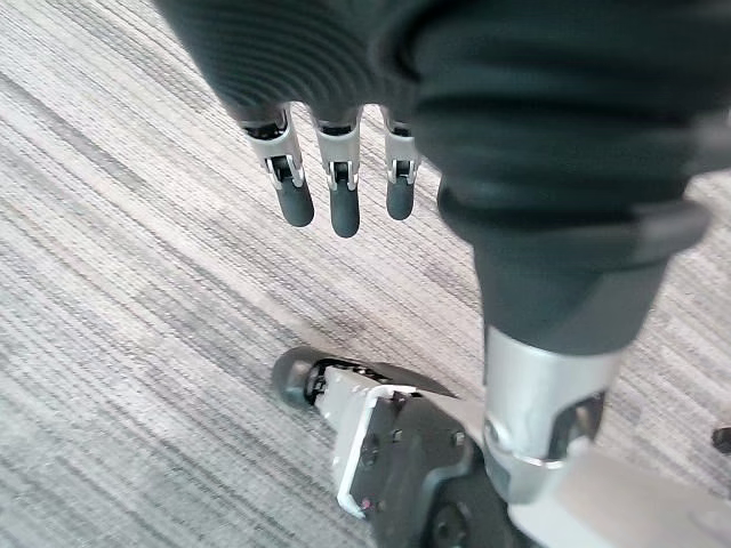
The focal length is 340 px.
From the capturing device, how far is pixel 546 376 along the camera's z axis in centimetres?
6.7

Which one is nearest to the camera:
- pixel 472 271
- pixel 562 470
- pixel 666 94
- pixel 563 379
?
pixel 666 94

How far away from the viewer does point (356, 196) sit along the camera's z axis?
156mm

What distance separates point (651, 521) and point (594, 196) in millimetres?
91

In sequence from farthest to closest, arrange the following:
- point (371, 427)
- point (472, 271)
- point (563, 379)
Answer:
point (472, 271), point (371, 427), point (563, 379)

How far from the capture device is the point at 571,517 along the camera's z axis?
0.089 metres

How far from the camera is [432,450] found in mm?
127

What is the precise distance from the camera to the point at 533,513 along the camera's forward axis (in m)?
0.094

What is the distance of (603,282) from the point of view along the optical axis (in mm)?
55

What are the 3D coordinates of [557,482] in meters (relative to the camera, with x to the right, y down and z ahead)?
(0.047, 0.051, 0.090)

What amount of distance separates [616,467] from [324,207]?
388 mm

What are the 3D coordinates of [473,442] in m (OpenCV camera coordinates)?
(0.035, 0.057, 0.124)

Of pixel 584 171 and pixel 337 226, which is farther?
pixel 337 226

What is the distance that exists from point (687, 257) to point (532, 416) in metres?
0.568

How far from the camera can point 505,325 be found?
0.062m

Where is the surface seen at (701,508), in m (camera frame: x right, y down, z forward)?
(0.094, 0.064, 0.097)

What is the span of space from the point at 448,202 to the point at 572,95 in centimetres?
2.3

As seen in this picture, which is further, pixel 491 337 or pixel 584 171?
pixel 491 337

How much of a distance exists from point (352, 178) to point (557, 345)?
114 millimetres

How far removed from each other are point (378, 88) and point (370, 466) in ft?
0.472

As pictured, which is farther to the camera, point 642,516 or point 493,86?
point 642,516

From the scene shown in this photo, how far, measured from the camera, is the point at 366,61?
58 millimetres

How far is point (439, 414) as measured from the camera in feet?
0.458
